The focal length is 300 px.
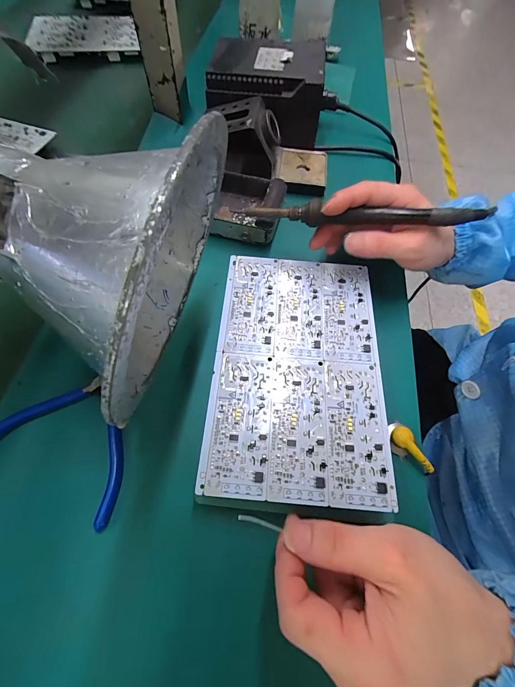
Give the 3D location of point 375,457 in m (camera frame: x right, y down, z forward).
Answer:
(0.085, 0.082, 0.221)

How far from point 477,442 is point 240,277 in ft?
0.976

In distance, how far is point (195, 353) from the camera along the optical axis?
27.6 centimetres

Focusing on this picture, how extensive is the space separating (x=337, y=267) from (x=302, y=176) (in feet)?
0.515

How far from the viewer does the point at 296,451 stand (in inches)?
8.72

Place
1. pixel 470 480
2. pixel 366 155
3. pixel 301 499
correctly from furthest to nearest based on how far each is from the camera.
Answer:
pixel 366 155 > pixel 470 480 > pixel 301 499

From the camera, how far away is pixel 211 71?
1.076 ft

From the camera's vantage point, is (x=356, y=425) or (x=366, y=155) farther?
(x=366, y=155)

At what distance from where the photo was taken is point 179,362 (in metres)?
0.269

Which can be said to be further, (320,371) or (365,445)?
(320,371)

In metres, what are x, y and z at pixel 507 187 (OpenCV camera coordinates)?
(1.315, -0.822, 1.560)

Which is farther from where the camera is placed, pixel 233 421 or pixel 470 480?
pixel 470 480

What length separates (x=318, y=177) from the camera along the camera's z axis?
366 millimetres

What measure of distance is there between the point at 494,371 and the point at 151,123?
519 millimetres

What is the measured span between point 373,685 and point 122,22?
2.891 feet

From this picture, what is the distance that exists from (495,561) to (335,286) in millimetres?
317

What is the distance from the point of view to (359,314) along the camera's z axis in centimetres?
27.3

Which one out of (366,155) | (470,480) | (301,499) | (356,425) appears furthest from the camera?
(366,155)

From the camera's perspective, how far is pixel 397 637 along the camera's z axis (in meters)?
0.141

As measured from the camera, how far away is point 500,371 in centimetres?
26.6

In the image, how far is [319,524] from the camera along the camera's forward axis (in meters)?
0.183

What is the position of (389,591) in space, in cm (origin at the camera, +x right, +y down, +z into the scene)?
(6.4, 12.1, 15.4)

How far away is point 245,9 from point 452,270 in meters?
0.456
